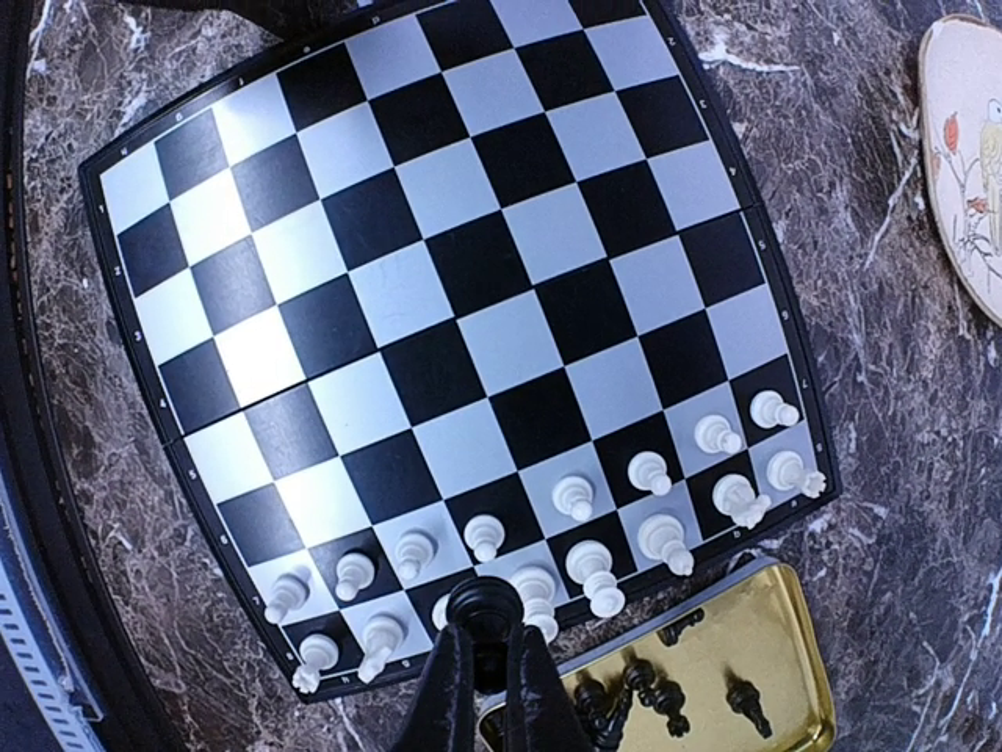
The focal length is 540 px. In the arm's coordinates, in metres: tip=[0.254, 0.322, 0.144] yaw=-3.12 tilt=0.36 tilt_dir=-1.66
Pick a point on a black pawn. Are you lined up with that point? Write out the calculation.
Black pawn: at (742, 693)
Where the gripper would land: (488, 649)
Gap right in the image: about 0.143 m
Gap up in the image: about -0.132 m
Image right, in the arm's axes = (cos(yaw), sin(yaw)) = (cos(-3.12), sin(-3.12)) = (-1.000, -0.022)
Image up, in the arm's axes = (-sin(yaw), cos(yaw)) = (0.022, -1.000)
Move = gap right * image right + gap up * image up = 0.143 * (-1.000, -0.022) + (-0.132) * (0.022, -1.000) = (-0.146, 0.129) m
Goal = tip + move = (0.254, 0.322) + (-0.146, 0.129) = (0.108, 0.451) m
Distance to move = sqrt((-0.146)^2 + 0.129^2) = 0.195 m
Lined up (within 0.02 m)? 0.195 >= 0.02, so no
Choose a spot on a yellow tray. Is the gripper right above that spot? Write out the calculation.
Yellow tray: at (753, 633)
Where the gripper would land: (488, 649)
Gap right in the image: about 0.144 m
Gap up in the image: about -0.095 m (as if seen from straight overhead; perspective puts the point's pixel above the landing spot)
Image right, in the arm's axes = (cos(yaw), sin(yaw)) = (cos(-3.12), sin(-3.12)) = (-1.000, -0.022)
Image up, in the arm's axes = (-sin(yaw), cos(yaw)) = (0.022, -1.000)
Move = gap right * image right + gap up * image up = 0.144 * (-1.000, -0.022) + (-0.095) * (0.022, -1.000) = (-0.146, 0.092) m
Goal = tip + move = (0.254, 0.322) + (-0.146, 0.092) = (0.108, 0.414) m
Distance to move = sqrt((-0.146)^2 + 0.092^2) = 0.173 m
Lined up (within 0.02 m)? 0.173 >= 0.02, so no
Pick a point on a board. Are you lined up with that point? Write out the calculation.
Board: at (443, 259)
Where the gripper would land: (488, 649)
Gap right in the image: about -0.011 m
Gap up in the image: about 0.087 m
Image right, in the arm's axes = (cos(yaw), sin(yaw)) = (cos(-3.12), sin(-3.12)) = (-1.000, -0.022)
Image up, in the arm's axes = (-sin(yaw), cos(yaw)) = (0.022, -1.000)
Move = gap right * image right + gap up * image up = -0.011 * (-1.000, -0.022) + 0.087 * (0.022, -1.000) = (0.013, -0.087) m
Goal = tip + move = (0.254, 0.322) + (0.013, -0.087) = (0.267, 0.235) m
Distance to move = sqrt(0.013^2 + (-0.087)^2) = 0.088 m
Lined up (within 0.02 m)? 0.088 >= 0.02, so no
